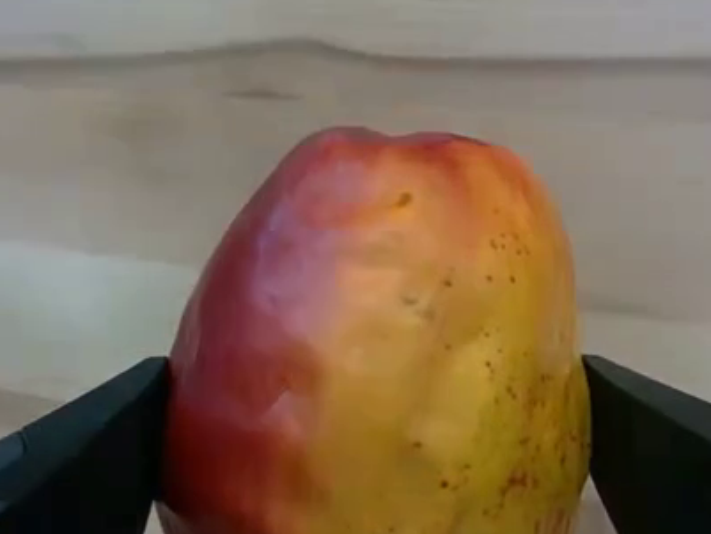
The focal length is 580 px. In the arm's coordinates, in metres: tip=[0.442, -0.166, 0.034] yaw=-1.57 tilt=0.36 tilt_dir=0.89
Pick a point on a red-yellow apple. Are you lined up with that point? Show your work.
Red-yellow apple: pixel (371, 384)
Where the gripper would land: (389, 391)
Gap right in the picture ≈ 0.003 m
Gap up in the picture ≈ 0.010 m
Picture right, in the arm's axes = (cos(yaw), sin(yaw)) = (cos(-1.57), sin(-1.57)) = (0.001, -1.000)
Picture up, in the arm's axes = (-sin(yaw), cos(yaw)) = (1.000, 0.001)
Move = gap right × picture right + gap up × picture up = 0.003 × (0.001, -1.000) + 0.010 × (1.000, 0.001) = (0.010, -0.003) m
Target = tip + move = (0.442, -0.166) + (0.010, -0.003) = (0.452, -0.169) m
Distance to move = √(0.010² + (-0.003)²) = 0.010 m
Lined up (within 0.02 m)? 0.010 < 0.02, so yes
